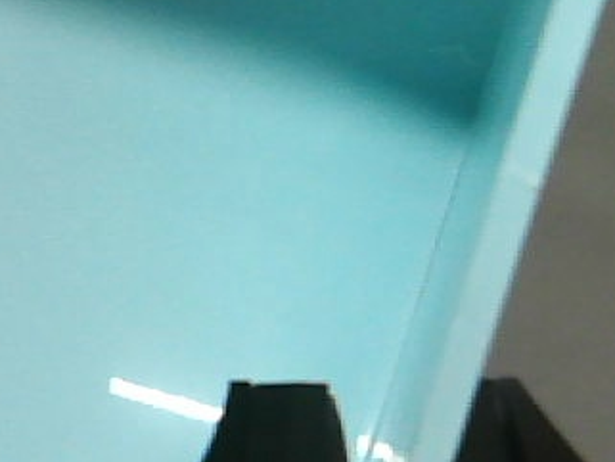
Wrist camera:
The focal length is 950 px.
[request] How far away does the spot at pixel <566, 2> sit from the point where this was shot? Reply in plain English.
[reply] The depth is 10 centimetres.
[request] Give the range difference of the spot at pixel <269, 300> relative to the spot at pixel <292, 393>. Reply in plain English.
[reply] Just about 9 centimetres.
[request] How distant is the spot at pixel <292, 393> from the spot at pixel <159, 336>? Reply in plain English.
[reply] Somewhere around 10 centimetres.
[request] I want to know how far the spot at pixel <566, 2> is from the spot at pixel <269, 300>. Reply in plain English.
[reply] They're about 11 centimetres apart.
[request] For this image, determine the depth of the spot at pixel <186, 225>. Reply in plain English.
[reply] Roughly 20 centimetres.
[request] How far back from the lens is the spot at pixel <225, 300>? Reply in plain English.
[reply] Looks like 20 centimetres.
